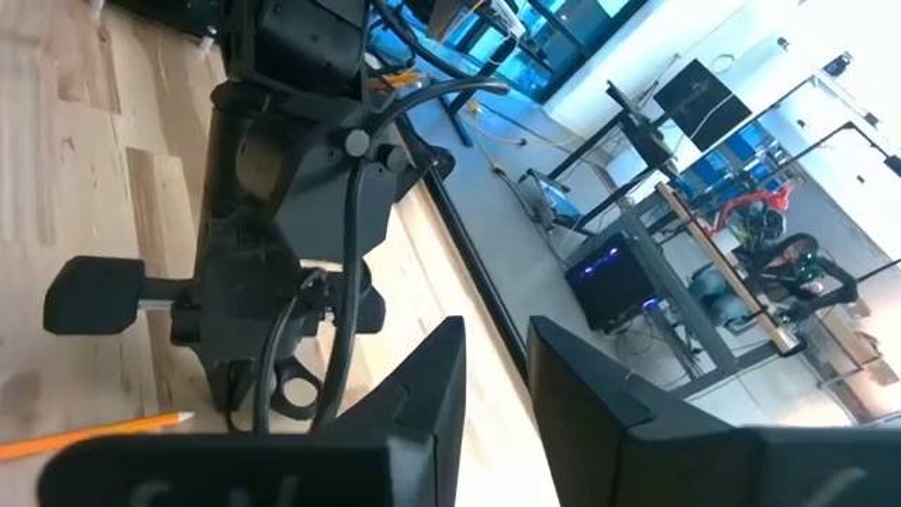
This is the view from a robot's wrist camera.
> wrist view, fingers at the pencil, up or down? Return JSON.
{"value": "down"}
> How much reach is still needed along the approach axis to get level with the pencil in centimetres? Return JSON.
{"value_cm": 8.8}
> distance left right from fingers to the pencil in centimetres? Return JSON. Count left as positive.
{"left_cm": 24.0}
